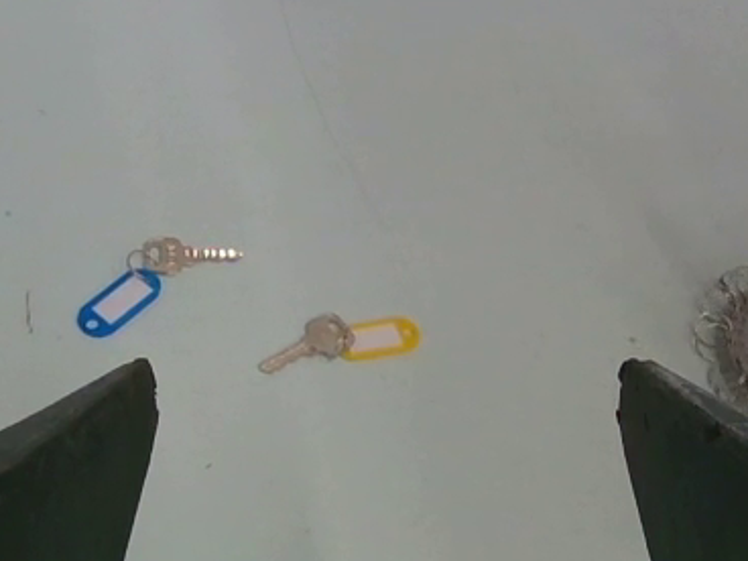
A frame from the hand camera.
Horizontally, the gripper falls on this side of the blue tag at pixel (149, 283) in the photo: right
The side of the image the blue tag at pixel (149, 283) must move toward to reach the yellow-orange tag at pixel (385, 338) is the right.
